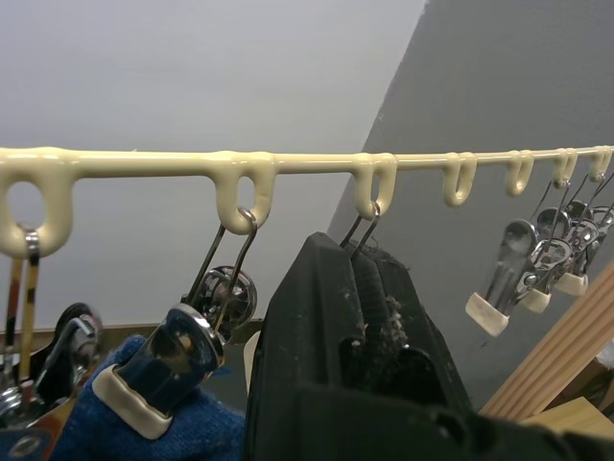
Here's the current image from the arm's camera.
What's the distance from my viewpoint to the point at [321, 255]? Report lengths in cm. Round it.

8 cm

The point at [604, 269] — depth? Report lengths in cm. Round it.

36 cm

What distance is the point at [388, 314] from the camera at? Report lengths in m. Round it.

0.07 m

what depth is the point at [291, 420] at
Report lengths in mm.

50 mm

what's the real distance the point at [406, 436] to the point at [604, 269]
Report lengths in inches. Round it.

16 in

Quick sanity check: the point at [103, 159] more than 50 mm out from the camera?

Yes

